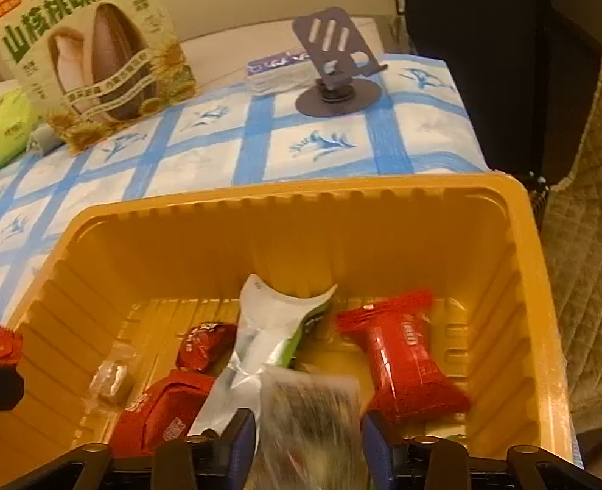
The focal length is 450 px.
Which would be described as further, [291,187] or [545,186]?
[545,186]

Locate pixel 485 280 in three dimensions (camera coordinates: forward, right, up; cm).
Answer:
(21.3, 9.1, -1.6)

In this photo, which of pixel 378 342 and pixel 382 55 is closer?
pixel 378 342

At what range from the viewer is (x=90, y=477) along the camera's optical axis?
0.070 meters

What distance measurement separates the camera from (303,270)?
260 millimetres

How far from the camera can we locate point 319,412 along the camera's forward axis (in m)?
0.132

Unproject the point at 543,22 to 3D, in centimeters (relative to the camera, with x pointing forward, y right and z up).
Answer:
(71.6, 45.6, 44.7)

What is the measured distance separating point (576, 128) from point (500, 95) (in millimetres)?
1100

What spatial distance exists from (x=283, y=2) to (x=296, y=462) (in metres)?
1.159

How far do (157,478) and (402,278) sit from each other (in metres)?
0.195

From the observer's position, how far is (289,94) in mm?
484

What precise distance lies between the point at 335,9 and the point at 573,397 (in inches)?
20.91

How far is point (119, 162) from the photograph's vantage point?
475 millimetres

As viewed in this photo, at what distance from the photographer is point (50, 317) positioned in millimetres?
241

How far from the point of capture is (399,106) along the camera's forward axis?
408 millimetres

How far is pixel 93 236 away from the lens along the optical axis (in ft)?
0.914

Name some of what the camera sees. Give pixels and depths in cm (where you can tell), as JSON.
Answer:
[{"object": "small clear candy", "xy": [114, 377]}, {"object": "orange tray", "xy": [525, 267], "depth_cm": 16.9}]

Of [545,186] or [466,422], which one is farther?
[545,186]
